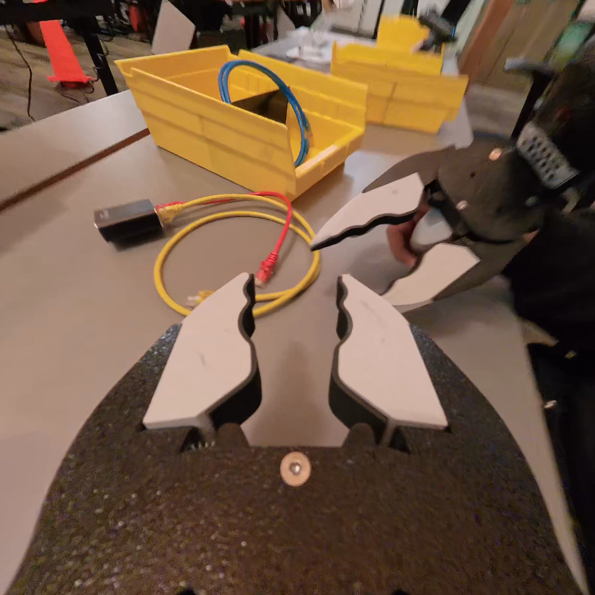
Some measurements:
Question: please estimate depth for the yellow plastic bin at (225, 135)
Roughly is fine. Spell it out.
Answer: Thirty-one centimetres.

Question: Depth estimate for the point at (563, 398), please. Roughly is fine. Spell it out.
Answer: Twenty-seven centimetres.

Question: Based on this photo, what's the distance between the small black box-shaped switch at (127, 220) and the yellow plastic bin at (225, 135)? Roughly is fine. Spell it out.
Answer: Sixteen centimetres.

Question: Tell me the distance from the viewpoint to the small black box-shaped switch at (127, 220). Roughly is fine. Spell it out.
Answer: Twenty-six centimetres.

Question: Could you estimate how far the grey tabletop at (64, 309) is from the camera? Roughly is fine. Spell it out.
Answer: Twenty-three centimetres.

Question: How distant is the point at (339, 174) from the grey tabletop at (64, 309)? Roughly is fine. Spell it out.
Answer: Forty centimetres.

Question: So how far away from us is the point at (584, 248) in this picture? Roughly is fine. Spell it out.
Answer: Twenty-two centimetres.

